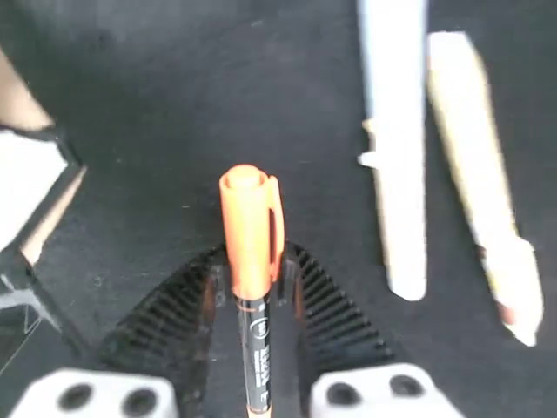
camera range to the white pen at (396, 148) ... 135mm
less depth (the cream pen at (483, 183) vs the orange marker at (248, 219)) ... the orange marker
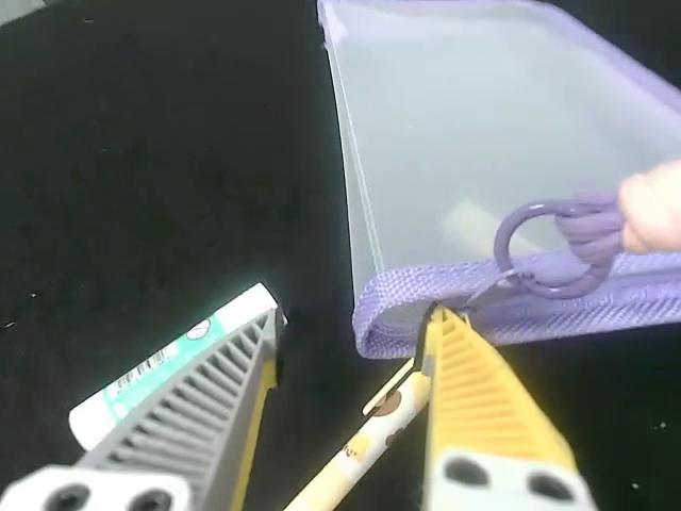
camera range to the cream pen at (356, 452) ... 170mm
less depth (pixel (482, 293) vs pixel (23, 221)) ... pixel (482, 293)
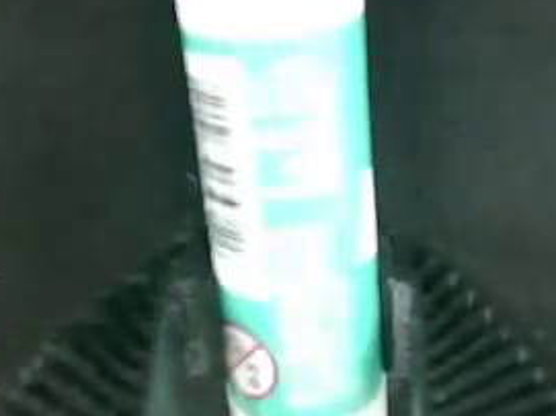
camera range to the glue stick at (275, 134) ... 114mm
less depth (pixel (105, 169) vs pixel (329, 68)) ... pixel (329, 68)
